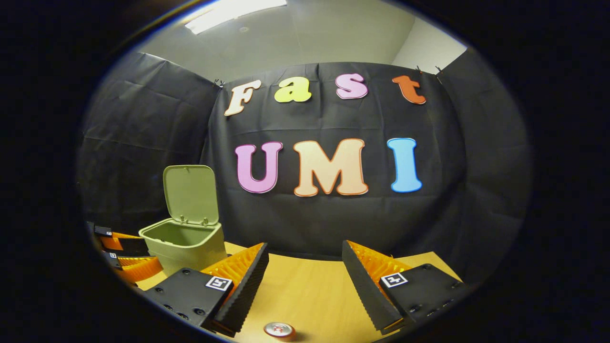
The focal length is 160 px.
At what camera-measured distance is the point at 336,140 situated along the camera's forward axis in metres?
0.733

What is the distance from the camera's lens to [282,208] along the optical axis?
79.1 centimetres

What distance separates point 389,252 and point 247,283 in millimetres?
790

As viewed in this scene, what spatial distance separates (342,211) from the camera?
2.309ft

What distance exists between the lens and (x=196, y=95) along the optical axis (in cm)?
82.7

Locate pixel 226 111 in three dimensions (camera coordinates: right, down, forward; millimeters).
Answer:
(-551, -641, 956)

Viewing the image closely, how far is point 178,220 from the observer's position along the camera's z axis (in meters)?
0.358

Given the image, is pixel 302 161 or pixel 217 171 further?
pixel 217 171

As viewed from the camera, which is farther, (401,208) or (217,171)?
(217,171)

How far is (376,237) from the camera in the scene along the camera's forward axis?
25.59 inches

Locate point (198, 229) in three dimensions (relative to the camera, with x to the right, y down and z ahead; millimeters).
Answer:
(-287, 139, 361)

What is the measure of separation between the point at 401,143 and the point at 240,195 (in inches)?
36.35

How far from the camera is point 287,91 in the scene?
83.6cm

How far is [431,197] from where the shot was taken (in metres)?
0.566

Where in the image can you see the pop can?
(279, 330)

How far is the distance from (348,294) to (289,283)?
220mm

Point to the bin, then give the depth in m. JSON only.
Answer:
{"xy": [184, 243], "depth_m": 0.352}

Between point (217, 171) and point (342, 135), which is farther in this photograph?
point (217, 171)

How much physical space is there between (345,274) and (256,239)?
1.752 ft
